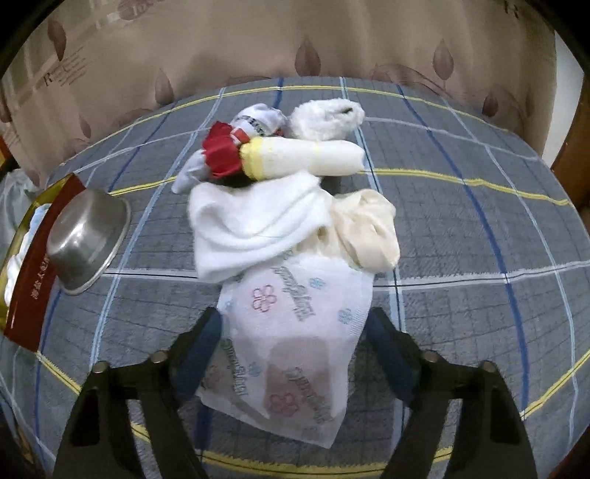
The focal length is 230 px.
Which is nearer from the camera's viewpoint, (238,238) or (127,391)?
(127,391)

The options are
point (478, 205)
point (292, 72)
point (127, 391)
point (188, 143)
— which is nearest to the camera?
point (127, 391)

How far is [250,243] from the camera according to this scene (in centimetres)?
10.8

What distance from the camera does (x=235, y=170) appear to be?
0.123 metres

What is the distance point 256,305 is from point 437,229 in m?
0.140

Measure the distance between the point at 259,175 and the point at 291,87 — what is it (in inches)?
11.44

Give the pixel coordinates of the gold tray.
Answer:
(26, 236)

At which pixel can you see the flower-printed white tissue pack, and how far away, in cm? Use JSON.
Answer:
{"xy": [295, 346], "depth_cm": 9.9}

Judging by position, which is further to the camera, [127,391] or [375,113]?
[375,113]

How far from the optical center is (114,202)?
0.592 feet

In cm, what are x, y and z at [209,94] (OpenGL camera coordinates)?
(-15.5, 28.4, -32.4)

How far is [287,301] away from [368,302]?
0.043 m

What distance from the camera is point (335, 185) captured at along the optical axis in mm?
179

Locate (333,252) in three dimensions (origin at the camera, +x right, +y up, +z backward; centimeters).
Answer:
(2.1, -0.1, -11.7)

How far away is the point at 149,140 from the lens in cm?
27.5

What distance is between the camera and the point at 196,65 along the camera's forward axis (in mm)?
286

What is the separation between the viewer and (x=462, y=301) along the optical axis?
116 mm

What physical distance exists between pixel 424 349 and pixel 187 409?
138mm

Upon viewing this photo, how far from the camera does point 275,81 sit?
0.314 metres
